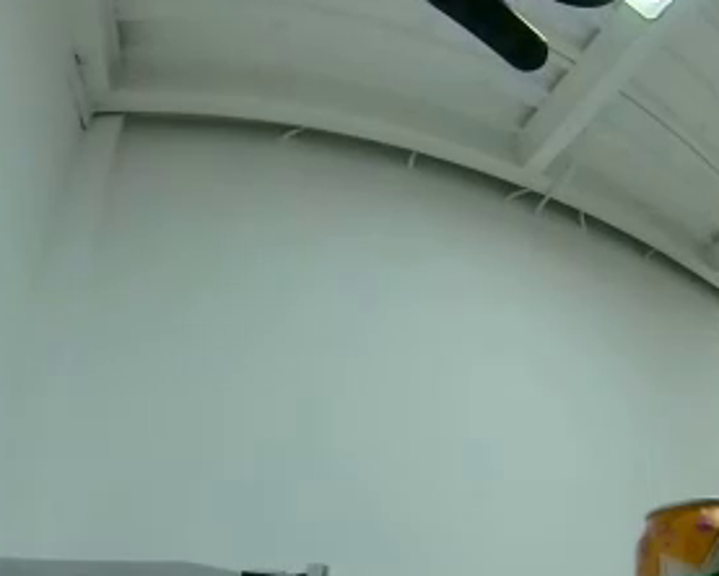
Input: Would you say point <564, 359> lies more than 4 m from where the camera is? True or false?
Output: False.
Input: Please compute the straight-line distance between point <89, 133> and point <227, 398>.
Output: 1.34 m.
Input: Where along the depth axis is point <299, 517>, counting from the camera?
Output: 1.05 m.
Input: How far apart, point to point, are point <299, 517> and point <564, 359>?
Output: 1.45 m.
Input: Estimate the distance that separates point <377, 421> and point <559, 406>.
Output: 0.92 m.
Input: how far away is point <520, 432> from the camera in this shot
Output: 1.54 m.
